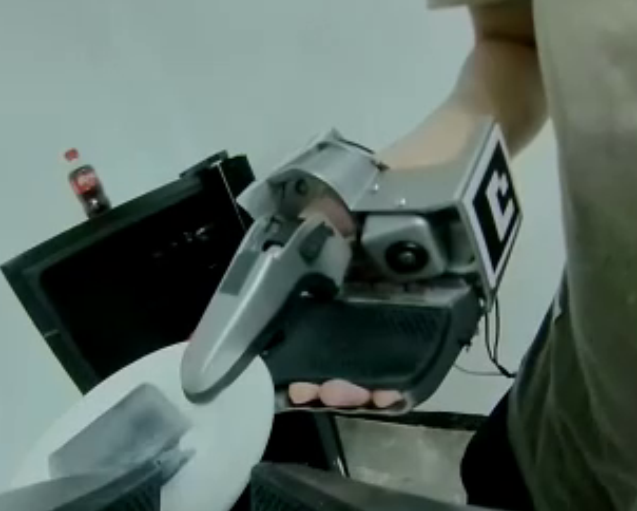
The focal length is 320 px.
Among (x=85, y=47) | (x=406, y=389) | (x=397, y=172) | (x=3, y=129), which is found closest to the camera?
(x=406, y=389)

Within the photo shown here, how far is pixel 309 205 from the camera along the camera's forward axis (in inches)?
7.25

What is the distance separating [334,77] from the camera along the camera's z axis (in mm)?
723

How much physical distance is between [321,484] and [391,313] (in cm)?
10.1

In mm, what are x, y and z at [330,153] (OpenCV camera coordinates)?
(8, -55, 177)

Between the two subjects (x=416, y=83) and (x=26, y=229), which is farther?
(x=416, y=83)

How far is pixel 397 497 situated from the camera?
0.215ft

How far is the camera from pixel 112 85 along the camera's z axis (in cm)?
76.7

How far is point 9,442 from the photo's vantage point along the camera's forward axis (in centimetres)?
37.4

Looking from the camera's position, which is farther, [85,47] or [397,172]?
[85,47]

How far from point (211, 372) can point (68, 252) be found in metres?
0.328

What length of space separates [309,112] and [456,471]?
113.0cm

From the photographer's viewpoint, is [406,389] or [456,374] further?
[456,374]

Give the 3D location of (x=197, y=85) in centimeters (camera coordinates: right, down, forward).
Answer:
(-29.8, -47.9, 80.1)

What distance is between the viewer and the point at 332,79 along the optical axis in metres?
0.726

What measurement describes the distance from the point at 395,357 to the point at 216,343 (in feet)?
0.272

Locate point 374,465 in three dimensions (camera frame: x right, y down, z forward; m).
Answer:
(0.235, 0.701, 0.992)

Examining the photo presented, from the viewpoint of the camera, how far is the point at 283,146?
81.8cm

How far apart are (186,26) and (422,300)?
0.931 metres

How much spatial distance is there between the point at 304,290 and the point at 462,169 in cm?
8.9

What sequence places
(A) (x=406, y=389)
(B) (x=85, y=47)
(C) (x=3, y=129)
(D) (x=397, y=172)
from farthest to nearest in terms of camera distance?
(B) (x=85, y=47), (C) (x=3, y=129), (D) (x=397, y=172), (A) (x=406, y=389)

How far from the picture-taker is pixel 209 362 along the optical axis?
0.128 metres

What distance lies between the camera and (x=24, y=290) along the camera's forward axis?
0.868 ft
